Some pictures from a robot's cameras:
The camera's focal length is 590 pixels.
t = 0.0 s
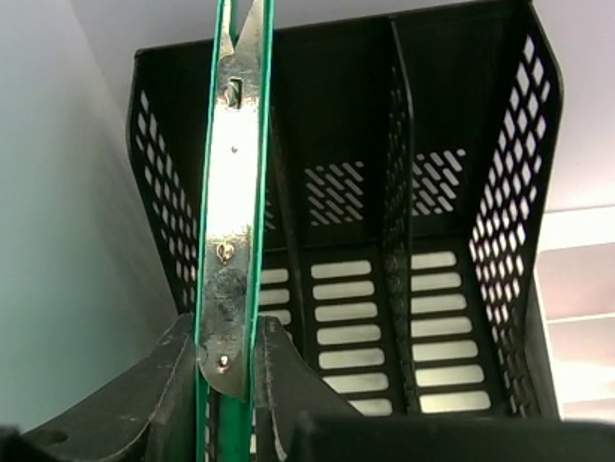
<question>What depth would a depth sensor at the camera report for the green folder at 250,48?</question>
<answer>142 millimeters</answer>
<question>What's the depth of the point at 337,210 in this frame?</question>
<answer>534 millimeters</answer>
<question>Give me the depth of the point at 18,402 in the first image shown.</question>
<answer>248 millimeters</answer>
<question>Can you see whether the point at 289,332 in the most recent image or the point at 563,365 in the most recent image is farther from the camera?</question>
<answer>the point at 289,332 in the most recent image</answer>
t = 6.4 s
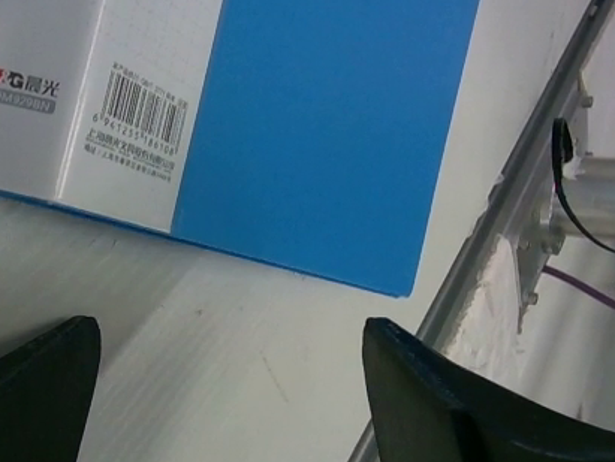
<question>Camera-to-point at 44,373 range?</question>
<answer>108 millimeters</answer>
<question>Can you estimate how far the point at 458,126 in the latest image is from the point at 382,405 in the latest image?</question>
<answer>237 millimeters</answer>
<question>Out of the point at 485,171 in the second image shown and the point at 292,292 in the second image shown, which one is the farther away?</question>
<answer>the point at 485,171 in the second image shown</answer>
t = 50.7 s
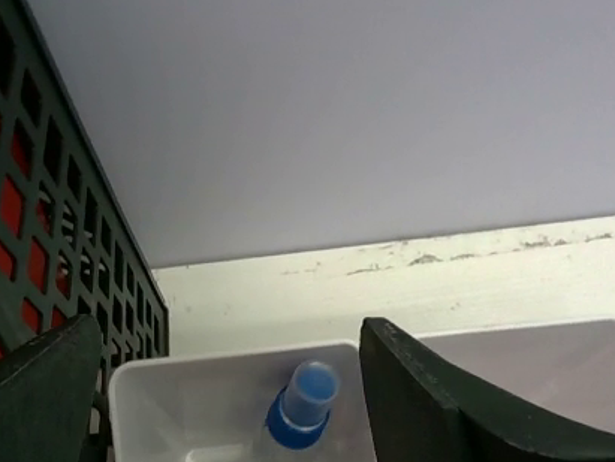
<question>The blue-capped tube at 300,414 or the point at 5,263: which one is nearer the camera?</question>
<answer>the point at 5,263</answer>
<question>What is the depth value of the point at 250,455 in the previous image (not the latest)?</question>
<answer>214 millimeters</answer>
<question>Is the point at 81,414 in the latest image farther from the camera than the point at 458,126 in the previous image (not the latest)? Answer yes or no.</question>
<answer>no</answer>
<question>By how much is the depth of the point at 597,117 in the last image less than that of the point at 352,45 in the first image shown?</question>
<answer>67 millimeters</answer>
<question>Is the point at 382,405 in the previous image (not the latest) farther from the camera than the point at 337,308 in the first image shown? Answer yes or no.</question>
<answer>no</answer>
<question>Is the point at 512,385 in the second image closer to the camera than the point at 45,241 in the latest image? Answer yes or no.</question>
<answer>no</answer>
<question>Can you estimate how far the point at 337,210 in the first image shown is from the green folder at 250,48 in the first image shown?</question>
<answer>395 millimeters</answer>
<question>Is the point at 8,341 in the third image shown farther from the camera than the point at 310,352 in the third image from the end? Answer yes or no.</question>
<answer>no</answer>
